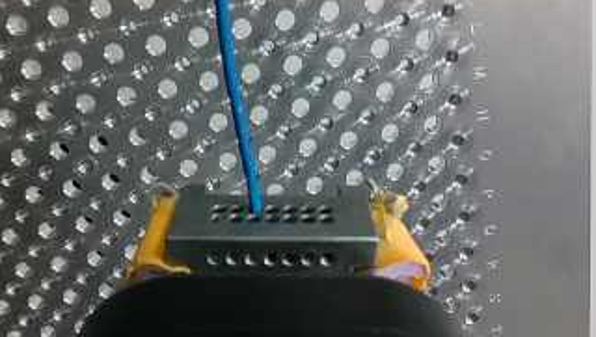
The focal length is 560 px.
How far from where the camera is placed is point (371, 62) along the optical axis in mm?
267

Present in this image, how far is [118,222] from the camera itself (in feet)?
0.95

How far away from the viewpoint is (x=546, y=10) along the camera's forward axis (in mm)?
272

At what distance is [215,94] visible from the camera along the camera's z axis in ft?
0.88

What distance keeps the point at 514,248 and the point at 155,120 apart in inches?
8.19

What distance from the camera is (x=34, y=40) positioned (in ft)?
0.84

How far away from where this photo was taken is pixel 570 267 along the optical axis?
1.056 ft

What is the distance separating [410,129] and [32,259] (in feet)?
0.69

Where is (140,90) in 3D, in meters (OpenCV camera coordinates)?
(-0.075, -0.037, 0.266)

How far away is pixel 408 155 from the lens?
0.29 metres

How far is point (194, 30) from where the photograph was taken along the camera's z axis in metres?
0.26

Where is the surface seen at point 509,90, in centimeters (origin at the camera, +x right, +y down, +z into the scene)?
(10.4, -3.8, 28.3)

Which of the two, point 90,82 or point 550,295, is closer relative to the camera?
point 90,82

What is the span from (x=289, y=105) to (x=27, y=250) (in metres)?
0.16

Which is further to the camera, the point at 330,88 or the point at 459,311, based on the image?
the point at 459,311

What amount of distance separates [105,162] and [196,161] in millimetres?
46

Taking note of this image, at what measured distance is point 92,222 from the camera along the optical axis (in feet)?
0.95

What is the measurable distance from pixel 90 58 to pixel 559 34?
222 mm

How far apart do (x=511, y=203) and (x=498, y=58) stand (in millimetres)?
82

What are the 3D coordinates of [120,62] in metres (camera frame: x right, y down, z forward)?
(-0.083, -0.050, 0.261)
